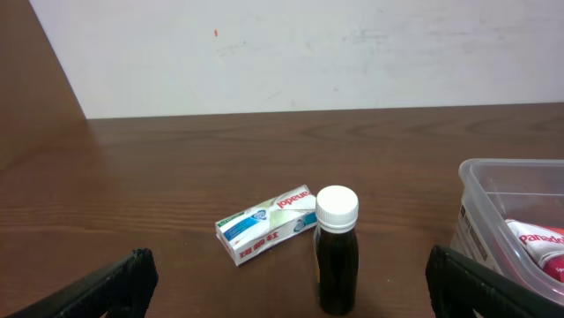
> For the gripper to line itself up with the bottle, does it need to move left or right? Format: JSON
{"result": "right"}
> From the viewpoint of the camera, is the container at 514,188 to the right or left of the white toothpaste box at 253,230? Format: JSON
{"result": "right"}
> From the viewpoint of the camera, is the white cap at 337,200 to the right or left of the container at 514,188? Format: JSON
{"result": "left"}
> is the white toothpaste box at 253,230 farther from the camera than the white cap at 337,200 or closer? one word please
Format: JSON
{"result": "farther"}
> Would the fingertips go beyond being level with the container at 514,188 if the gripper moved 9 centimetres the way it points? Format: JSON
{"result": false}
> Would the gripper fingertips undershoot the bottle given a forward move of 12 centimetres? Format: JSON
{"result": false}
